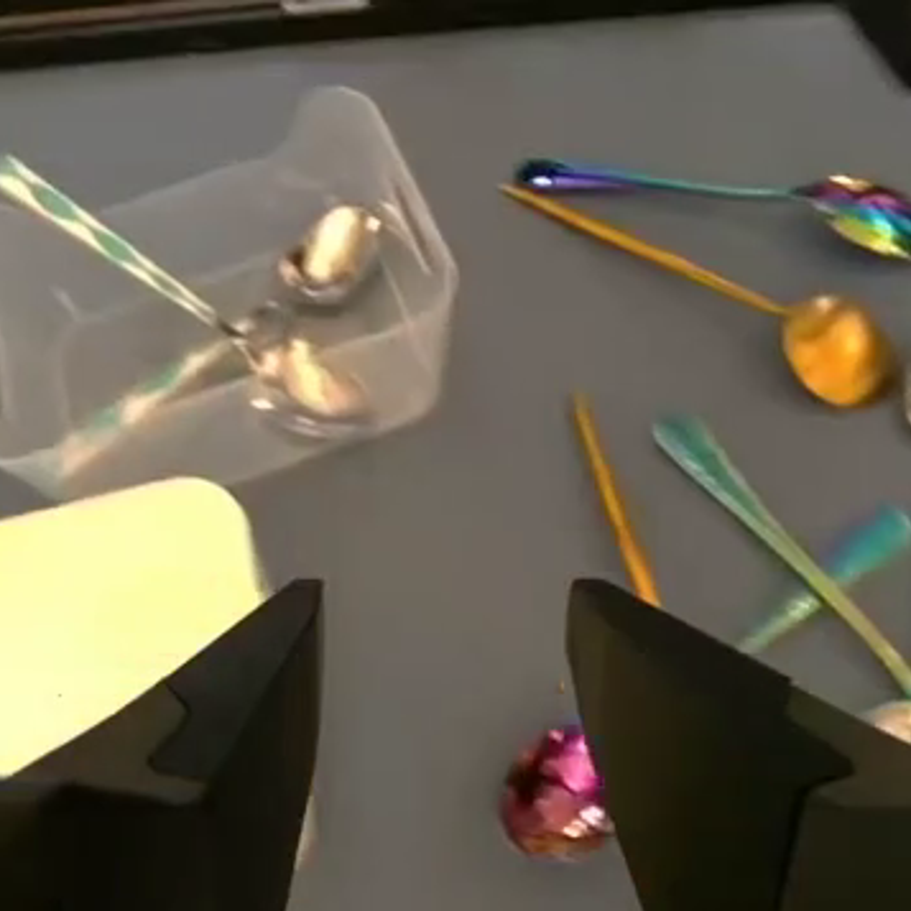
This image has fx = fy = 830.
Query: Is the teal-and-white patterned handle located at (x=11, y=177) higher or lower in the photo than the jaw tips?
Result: higher
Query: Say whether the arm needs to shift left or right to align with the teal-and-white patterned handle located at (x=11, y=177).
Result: left
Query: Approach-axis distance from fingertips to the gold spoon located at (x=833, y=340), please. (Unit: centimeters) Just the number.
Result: 26
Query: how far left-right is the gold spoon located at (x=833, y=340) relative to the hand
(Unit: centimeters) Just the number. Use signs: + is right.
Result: +19
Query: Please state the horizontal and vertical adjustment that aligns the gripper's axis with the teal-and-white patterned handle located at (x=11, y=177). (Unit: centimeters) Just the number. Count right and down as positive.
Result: -17, -5
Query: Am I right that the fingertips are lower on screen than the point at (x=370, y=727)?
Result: no
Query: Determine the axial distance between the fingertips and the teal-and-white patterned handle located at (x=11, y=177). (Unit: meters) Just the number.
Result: 0.29
